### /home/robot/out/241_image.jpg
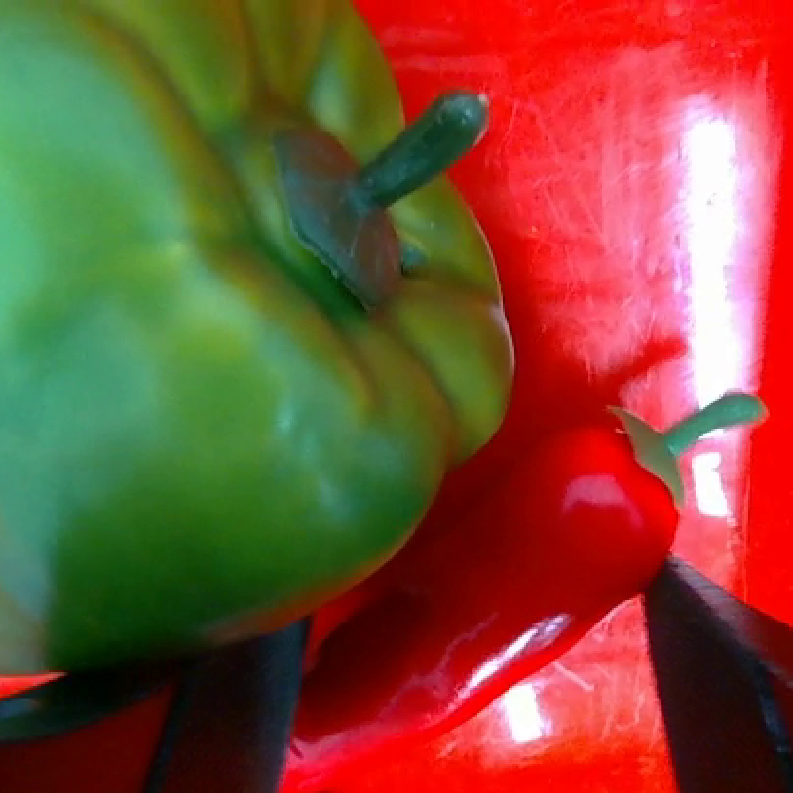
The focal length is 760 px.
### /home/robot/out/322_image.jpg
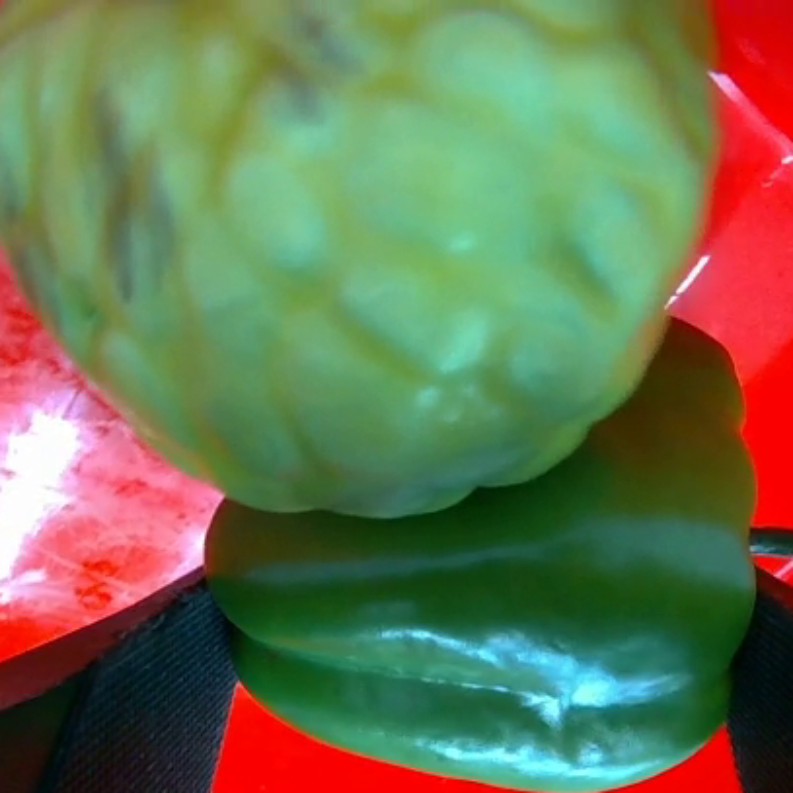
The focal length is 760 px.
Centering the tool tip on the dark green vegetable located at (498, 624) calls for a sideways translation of 0.4 centimetres to the right.
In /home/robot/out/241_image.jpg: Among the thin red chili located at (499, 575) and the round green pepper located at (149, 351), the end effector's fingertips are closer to the thin red chili.
